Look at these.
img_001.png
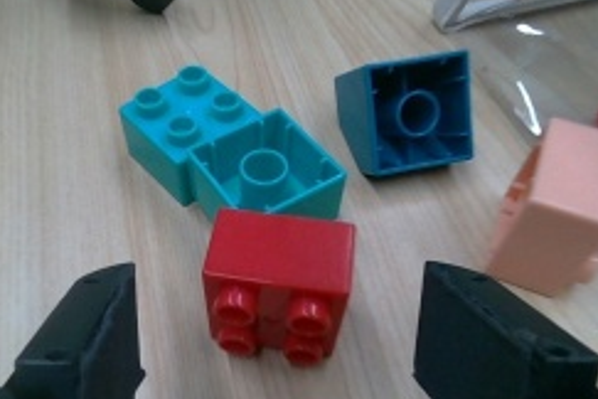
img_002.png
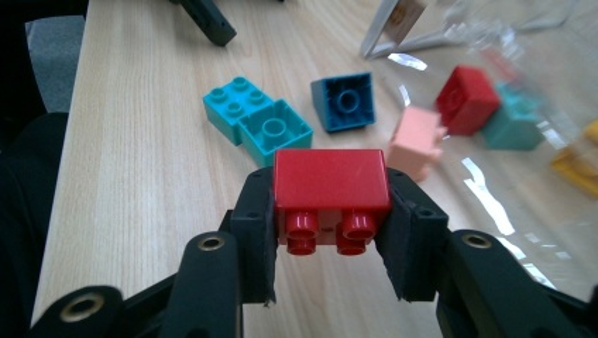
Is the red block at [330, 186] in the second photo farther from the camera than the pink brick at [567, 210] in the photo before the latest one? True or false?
False
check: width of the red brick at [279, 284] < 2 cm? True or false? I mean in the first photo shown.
False
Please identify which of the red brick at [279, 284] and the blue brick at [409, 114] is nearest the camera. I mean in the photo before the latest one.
red brick
